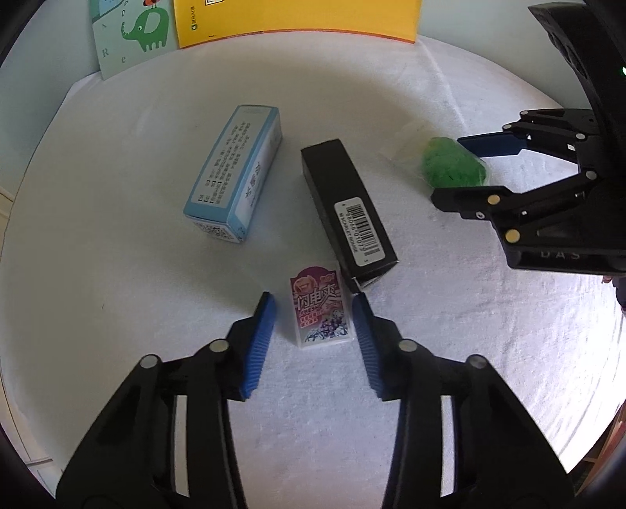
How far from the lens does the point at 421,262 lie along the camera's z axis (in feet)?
0.44

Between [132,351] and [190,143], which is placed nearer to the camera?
[132,351]

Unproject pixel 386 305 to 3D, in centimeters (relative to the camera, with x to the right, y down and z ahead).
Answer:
(3.9, 3.3, 12.6)

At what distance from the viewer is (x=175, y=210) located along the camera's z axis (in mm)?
141

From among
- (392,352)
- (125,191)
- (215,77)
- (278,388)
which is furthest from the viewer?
(215,77)

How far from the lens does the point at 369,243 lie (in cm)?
10.9

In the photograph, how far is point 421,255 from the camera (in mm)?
134

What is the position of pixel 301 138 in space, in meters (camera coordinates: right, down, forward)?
(-0.010, -0.075, 0.158)

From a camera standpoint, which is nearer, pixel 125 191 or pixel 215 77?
pixel 125 191

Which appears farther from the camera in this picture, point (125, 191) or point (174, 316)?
point (125, 191)

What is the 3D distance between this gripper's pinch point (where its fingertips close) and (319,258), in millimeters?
28

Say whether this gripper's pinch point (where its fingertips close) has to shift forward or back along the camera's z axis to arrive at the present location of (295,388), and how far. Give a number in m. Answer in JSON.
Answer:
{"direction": "back", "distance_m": 0.018}

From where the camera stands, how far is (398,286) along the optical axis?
0.13 m

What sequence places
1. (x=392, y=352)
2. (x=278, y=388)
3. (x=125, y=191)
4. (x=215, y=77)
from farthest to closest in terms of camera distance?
(x=215, y=77)
(x=125, y=191)
(x=278, y=388)
(x=392, y=352)

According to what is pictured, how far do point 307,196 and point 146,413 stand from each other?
0.439 feet

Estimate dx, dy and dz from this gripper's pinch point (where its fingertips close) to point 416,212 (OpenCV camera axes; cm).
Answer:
(6.4, -5.6, 1.2)

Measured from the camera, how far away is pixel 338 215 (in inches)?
4.45

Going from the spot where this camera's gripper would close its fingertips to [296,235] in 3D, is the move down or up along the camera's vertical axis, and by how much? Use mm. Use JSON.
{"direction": "up", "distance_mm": 40}

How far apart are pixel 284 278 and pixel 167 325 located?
79 mm

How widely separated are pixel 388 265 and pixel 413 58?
0.868ft

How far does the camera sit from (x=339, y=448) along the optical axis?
10.0cm

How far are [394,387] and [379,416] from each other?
0.235 ft

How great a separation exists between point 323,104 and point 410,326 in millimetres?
171

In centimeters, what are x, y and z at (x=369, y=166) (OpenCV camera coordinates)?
(3.6, -5.2, 15.1)

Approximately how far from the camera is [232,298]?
0.412ft

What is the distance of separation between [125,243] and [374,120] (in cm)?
20.7

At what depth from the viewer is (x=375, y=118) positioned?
166 millimetres
